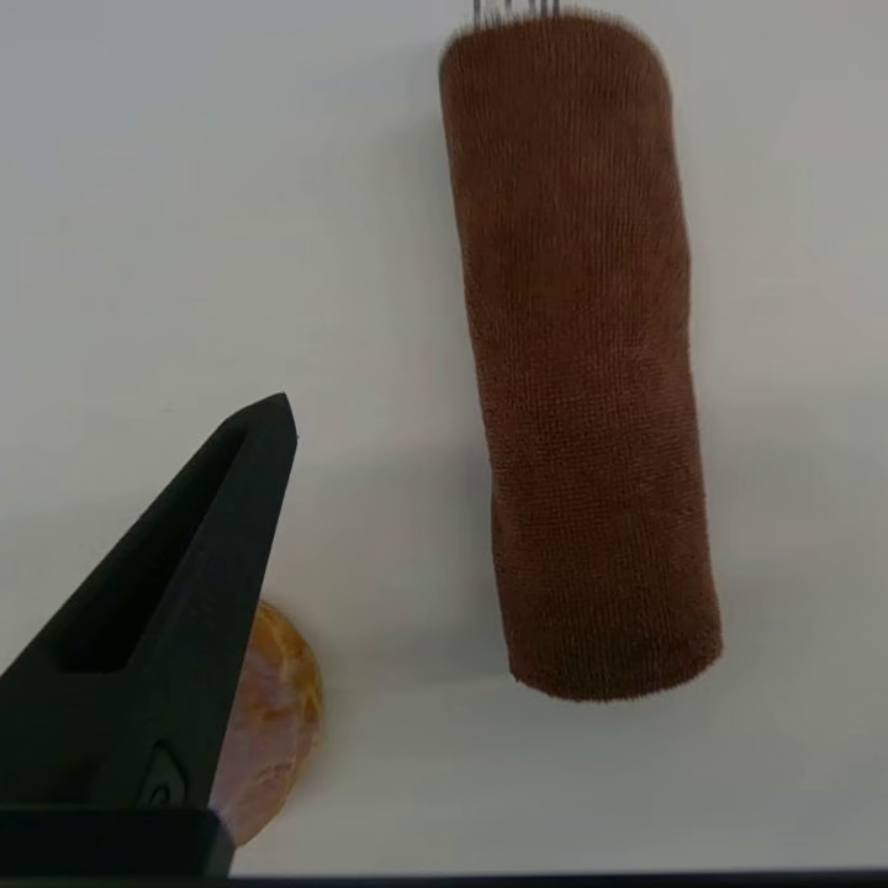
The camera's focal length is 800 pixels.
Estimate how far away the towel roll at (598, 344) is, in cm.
21.2
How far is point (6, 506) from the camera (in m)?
0.257
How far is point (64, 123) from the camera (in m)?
0.251
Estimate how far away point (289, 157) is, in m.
0.248
